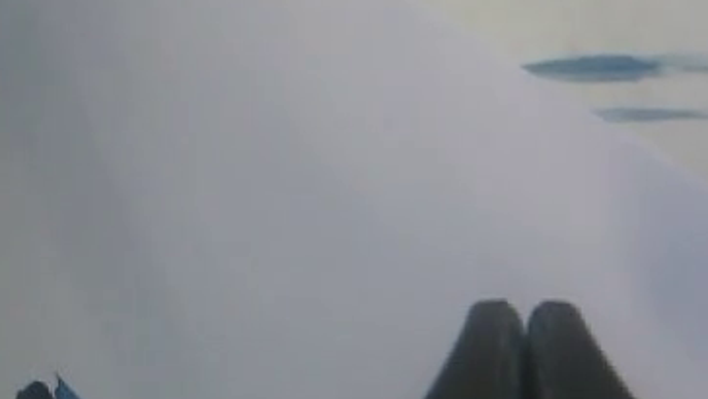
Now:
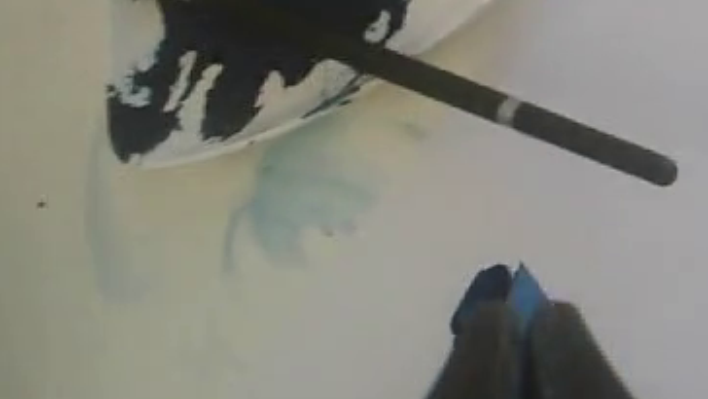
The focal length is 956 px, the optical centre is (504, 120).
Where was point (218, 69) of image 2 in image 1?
out of view
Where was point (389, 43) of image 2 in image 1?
out of view
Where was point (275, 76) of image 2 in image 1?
out of view
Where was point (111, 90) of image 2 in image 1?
out of view
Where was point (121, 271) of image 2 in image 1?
out of view
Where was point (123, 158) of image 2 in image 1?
out of view
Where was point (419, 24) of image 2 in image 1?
out of view
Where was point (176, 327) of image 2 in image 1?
out of view
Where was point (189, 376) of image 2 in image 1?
out of view
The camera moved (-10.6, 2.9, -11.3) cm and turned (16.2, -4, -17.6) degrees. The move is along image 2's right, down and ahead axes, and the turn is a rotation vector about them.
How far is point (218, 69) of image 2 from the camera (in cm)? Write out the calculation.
Match in image 1: out of view, so can't triangulate
Estimated depth ≈ 38.8 cm
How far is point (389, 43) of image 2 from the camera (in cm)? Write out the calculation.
Match in image 1: out of view, so can't triangulate
Estimated depth ≈ 34.0 cm
